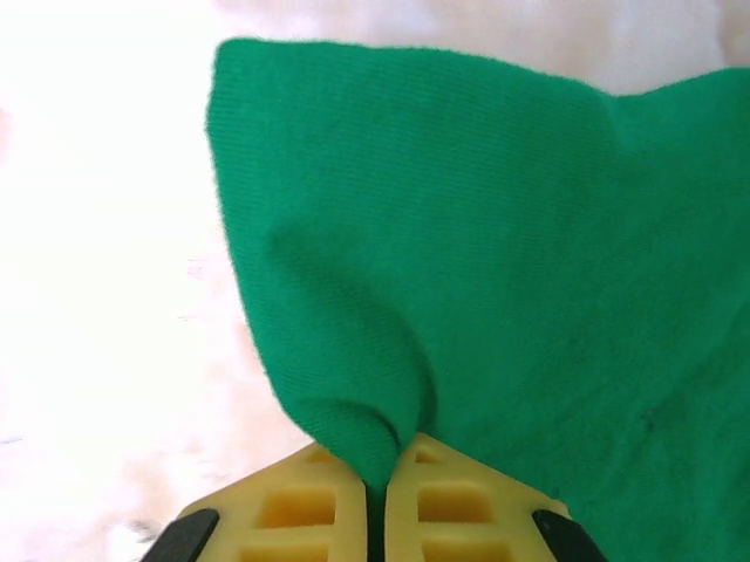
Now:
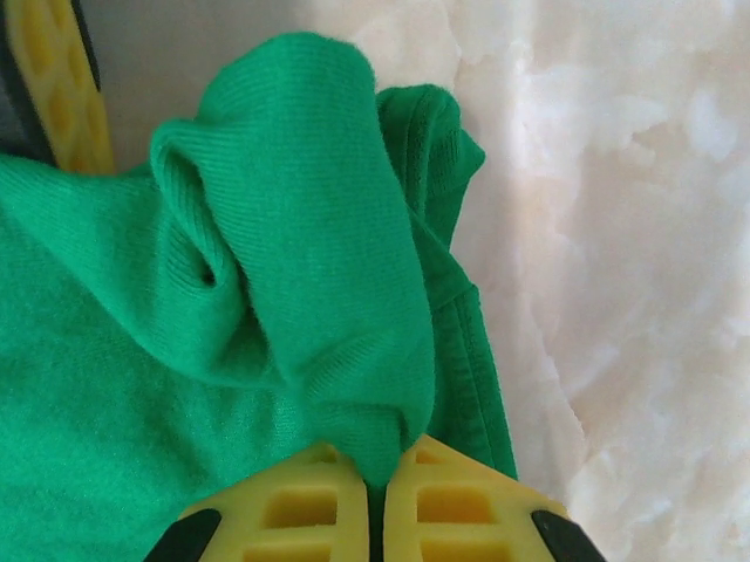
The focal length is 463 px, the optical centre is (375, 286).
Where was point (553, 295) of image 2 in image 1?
out of view
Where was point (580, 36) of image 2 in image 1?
out of view
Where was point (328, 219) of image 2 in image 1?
moved
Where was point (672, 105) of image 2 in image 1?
out of view
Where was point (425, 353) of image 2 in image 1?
moved
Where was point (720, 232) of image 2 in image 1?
out of view
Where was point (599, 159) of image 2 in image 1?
out of view
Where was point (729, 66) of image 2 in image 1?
out of view
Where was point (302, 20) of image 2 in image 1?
out of view
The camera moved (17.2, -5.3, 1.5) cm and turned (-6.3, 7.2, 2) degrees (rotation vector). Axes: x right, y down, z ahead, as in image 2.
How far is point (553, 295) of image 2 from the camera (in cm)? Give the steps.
In image 1: out of view, so can't triangulate
Depth by eye: about 15.6 cm
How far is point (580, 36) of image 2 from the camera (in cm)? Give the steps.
In image 1: out of view, so can't triangulate
Depth by eye: about 13.4 cm
